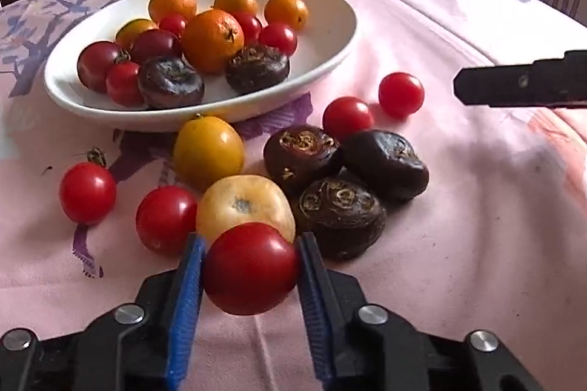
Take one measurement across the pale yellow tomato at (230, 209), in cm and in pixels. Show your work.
True size ~ 3.9 cm
Opposite edges: (197, 211), (289, 207)
Apparent size = sqrt((289 - 197)**2 + (211 - 207)**2) = 92 px
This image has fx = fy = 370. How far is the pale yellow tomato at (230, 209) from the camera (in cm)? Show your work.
Depth = focal length * true size / apparent size = 370 * 3.9 / 92 = 15.7 cm
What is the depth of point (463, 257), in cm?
14.8
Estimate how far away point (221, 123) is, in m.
0.19
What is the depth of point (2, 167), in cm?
22.4
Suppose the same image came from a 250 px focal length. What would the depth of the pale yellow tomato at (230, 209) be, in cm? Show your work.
Depth = focal length * true size / apparent size = 250 * 3.9 / 92 = 10.6 cm
